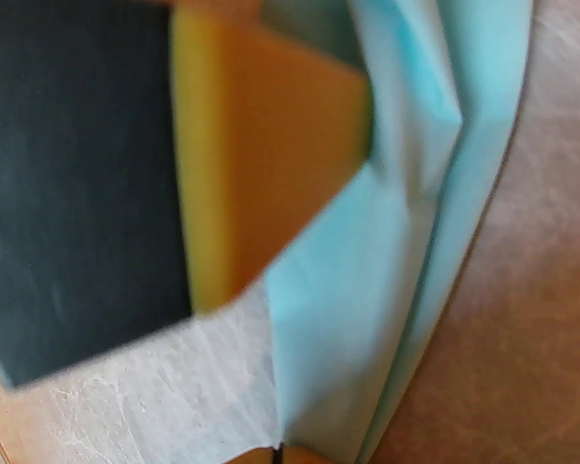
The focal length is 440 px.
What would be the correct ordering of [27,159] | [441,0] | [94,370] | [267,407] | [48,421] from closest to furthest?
[27,159]
[441,0]
[267,407]
[94,370]
[48,421]

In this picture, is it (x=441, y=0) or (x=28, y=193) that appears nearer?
(x=28, y=193)

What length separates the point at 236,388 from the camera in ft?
0.340

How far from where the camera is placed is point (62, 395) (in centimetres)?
19.8

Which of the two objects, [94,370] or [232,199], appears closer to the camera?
[232,199]

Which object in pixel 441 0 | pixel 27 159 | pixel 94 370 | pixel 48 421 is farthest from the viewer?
pixel 48 421

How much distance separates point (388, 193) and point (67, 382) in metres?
0.195

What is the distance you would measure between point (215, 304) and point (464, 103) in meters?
0.047

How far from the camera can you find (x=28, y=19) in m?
0.033

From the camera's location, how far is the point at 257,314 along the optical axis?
97 mm

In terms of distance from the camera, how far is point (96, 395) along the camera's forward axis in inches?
6.48

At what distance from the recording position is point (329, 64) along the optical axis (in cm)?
5.4

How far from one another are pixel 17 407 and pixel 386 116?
0.380 metres

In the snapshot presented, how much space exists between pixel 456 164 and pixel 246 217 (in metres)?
0.035

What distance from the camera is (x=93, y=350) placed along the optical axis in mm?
51

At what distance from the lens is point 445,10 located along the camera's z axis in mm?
60

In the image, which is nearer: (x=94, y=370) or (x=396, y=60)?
(x=396, y=60)

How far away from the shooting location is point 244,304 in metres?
0.100

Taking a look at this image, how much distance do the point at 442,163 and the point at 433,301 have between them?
0.022 meters

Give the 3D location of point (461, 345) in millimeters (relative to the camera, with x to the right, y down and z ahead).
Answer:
(29, 19, 67)

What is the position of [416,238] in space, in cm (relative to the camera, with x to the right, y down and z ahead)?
(2.0, 0.1, 6.8)

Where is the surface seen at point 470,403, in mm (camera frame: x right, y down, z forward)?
(31, 29, 65)
